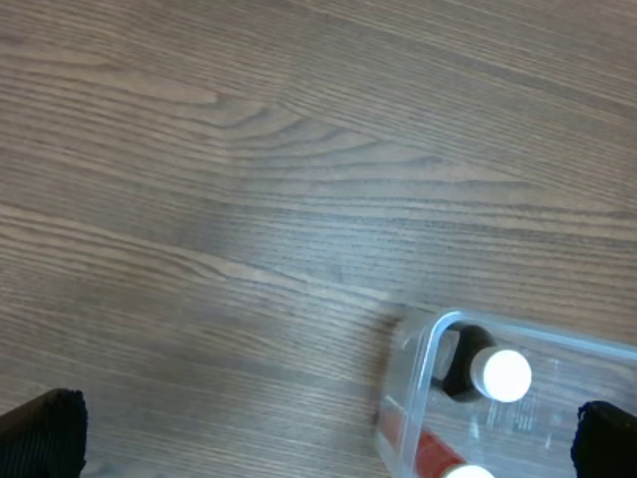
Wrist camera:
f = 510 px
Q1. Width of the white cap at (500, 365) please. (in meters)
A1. Side to side, the width of the white cap at (500, 365) is about 0.034 meters.

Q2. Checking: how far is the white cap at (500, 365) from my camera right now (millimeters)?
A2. The depth of the white cap at (500, 365) is 294 millimeters.

